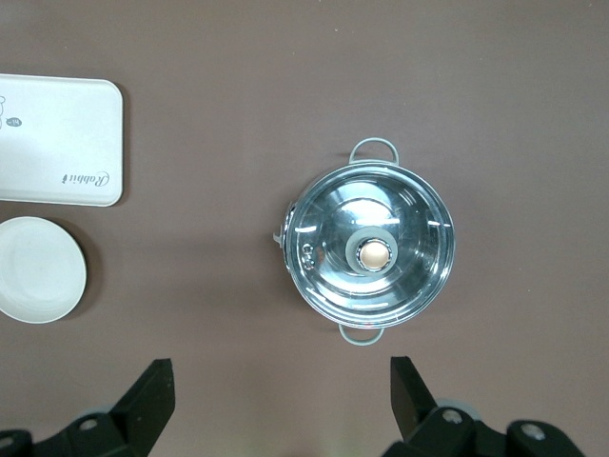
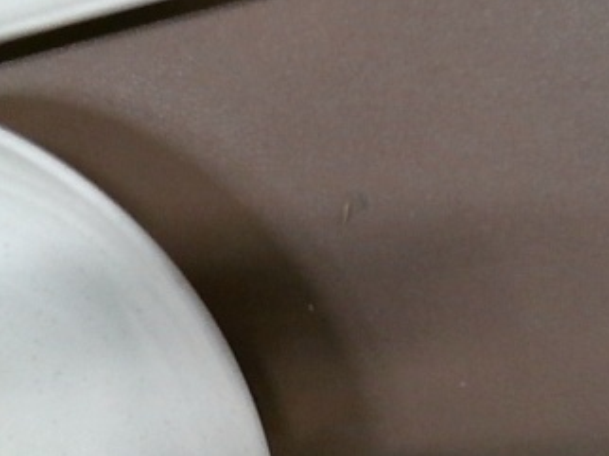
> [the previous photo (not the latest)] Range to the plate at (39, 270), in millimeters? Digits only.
678
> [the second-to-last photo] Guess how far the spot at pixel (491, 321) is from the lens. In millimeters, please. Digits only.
666
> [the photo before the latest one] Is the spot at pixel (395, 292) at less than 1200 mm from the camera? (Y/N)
Y.
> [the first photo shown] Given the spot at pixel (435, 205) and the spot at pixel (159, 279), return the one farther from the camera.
spot at pixel (159, 279)
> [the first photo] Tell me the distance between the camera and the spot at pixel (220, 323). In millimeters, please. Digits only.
686
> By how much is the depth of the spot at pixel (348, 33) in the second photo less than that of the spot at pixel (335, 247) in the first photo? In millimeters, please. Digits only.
453
